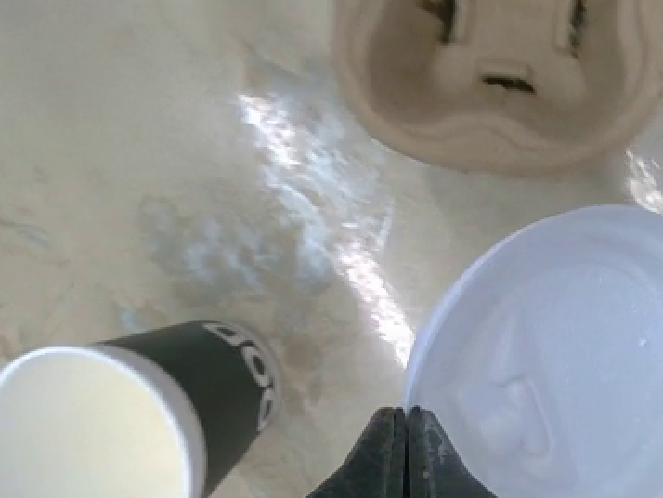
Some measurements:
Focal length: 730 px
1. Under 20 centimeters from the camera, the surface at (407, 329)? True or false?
false
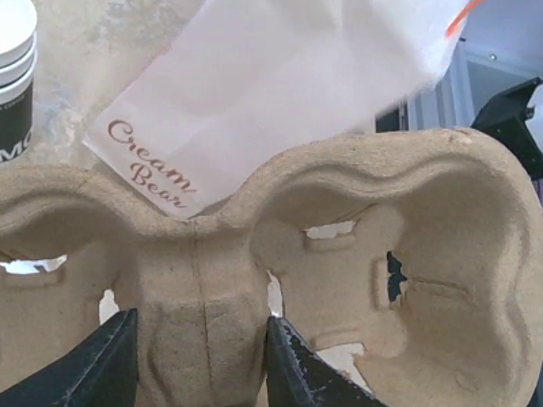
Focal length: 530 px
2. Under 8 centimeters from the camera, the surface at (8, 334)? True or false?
false
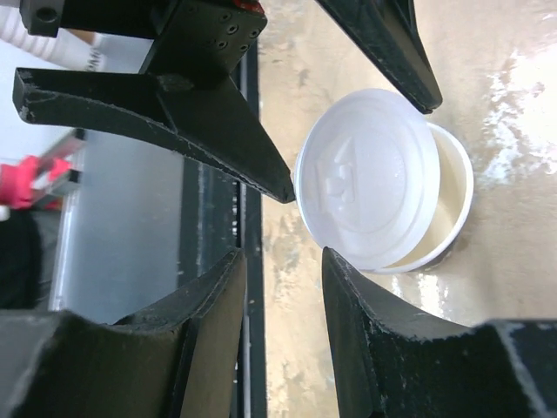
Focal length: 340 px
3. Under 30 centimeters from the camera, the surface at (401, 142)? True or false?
true
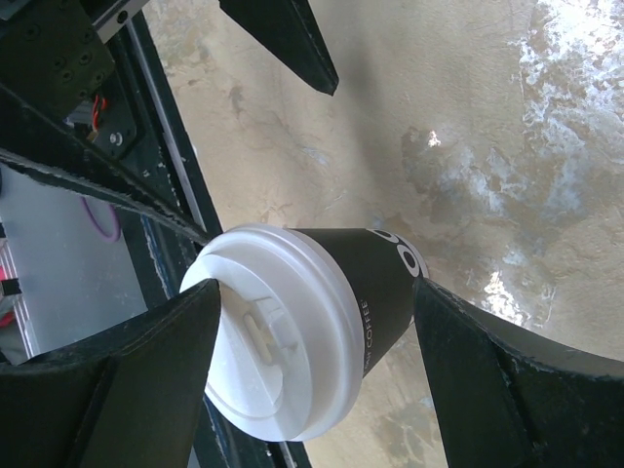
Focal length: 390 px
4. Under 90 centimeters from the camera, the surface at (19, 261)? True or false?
true
